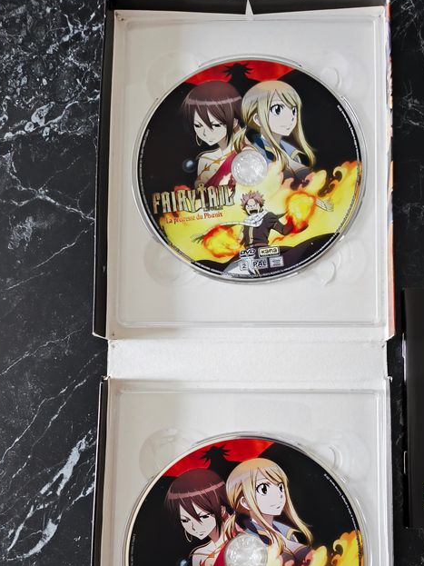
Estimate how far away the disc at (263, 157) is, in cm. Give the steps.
Edges: (137, 169), (361, 169)
Real span ≈ 11.8 cm
Apparent span = 361 − 137 = 224 px
Focal length ≈ 610 px
Distance = focal length × real span ÷ apparent span = 610 × 11.8 ÷ 224 = 32.1 cm
